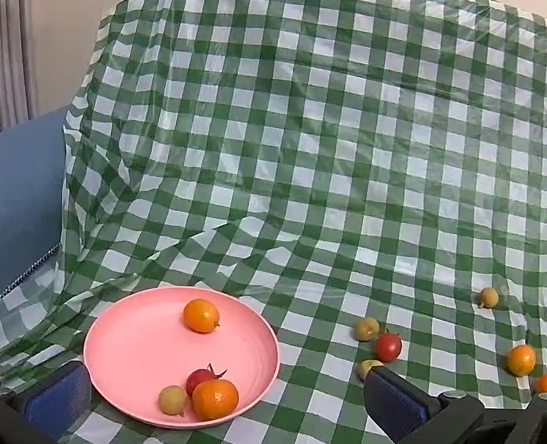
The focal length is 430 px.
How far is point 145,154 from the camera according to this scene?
0.679 meters

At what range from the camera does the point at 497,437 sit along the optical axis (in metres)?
0.076

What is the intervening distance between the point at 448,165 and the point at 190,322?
487 millimetres

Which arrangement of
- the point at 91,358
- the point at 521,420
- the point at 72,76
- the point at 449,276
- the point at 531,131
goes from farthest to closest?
1. the point at 72,76
2. the point at 531,131
3. the point at 449,276
4. the point at 91,358
5. the point at 521,420

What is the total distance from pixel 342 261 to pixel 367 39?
0.384 m

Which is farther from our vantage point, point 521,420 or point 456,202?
point 456,202

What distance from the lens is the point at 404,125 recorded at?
0.690 meters

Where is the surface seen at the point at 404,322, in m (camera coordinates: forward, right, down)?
(0.520, 0.169, 0.124)

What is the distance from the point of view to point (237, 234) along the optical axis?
0.641 metres

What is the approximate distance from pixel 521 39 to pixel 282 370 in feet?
2.298

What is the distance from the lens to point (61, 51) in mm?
983

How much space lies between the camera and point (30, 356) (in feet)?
1.223

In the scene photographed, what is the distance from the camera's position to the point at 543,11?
0.665 metres

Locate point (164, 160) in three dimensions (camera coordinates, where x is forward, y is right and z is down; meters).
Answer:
(0.694, -0.180, -0.104)

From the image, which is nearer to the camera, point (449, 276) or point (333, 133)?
point (449, 276)

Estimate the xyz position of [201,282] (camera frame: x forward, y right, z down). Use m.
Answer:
(0.535, -0.092, 0.076)

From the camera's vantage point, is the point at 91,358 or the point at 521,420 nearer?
the point at 521,420

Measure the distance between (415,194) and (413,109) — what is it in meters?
0.149

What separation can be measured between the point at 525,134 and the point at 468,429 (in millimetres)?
738

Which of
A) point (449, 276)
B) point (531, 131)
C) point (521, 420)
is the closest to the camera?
point (521, 420)

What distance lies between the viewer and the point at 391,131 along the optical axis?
2.268 ft

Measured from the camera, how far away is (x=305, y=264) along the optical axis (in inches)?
23.83

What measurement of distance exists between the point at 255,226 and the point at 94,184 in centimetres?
25.2
